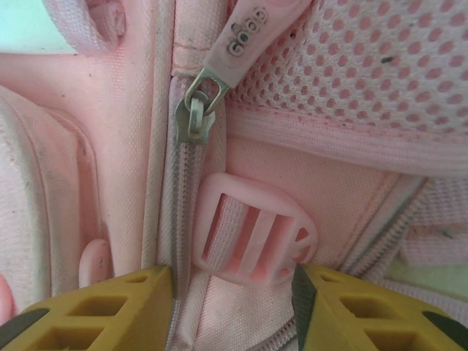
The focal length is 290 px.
can you tell me if the pink buckle at (252,232) is down or up from the zip puller at (257,22) in the picture? Return JSON. Answer: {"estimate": "down"}
With the gripper camera view in mind, would the pink buckle at (252,232) be wider than 7.7 centimeters? Return JSON. Answer: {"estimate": false}
